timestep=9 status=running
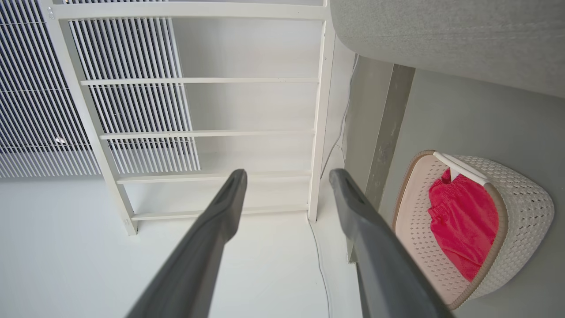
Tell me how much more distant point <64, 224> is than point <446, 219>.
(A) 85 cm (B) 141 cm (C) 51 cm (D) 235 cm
C
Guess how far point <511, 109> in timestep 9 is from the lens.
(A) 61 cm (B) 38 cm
B
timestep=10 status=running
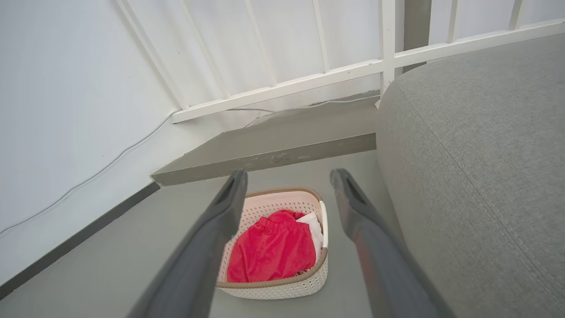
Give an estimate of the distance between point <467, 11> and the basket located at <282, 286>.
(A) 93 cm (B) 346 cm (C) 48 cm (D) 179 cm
A
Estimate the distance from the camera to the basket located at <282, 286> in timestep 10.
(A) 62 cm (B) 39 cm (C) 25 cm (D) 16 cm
B
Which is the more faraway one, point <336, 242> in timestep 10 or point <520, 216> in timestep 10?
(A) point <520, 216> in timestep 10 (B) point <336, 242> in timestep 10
B
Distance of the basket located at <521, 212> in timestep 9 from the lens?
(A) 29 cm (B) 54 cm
A
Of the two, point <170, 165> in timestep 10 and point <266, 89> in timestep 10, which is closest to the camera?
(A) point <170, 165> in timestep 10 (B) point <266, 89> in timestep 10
B
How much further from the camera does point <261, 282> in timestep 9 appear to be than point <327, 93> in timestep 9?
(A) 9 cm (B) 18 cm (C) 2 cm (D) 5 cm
B
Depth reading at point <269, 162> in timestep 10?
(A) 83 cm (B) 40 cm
A
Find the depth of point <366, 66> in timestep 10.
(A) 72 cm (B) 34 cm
A
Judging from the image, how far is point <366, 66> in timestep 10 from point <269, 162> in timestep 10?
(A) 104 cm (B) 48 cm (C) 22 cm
B
